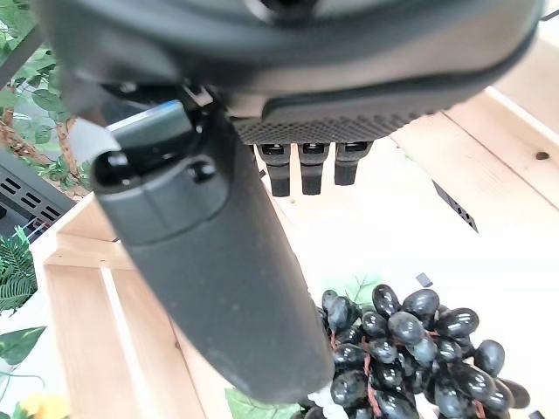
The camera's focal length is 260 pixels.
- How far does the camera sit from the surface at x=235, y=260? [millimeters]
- 65 mm
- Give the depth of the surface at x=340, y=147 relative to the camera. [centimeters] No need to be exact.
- 13 cm
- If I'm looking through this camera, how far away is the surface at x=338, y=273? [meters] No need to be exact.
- 0.26 m
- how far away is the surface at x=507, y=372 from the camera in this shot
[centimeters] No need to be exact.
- 19 cm
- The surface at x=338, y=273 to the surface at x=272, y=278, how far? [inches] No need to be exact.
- 8 in
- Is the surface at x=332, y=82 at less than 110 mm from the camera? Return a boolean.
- True
